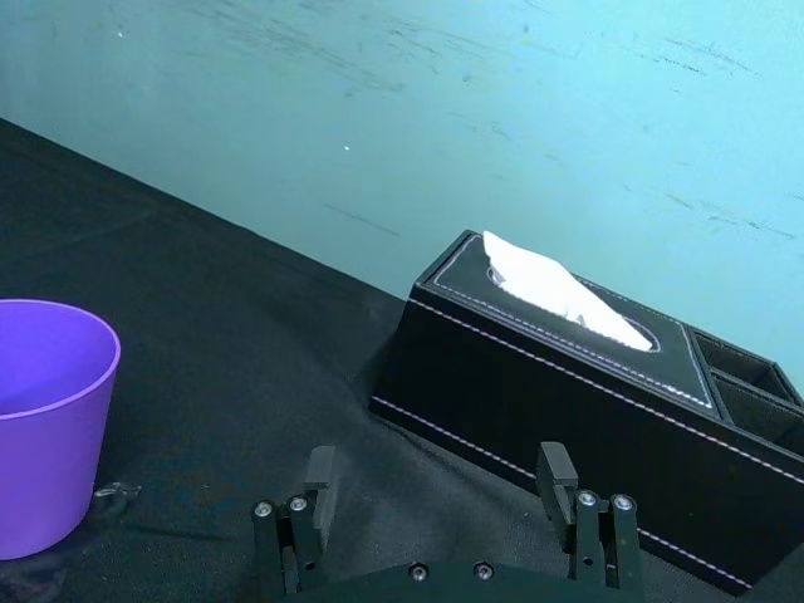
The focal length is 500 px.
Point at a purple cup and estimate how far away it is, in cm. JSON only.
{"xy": [47, 423], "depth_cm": 15.0}
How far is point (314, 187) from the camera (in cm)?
73.4
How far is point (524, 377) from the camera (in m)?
0.27
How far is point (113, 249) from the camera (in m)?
0.38
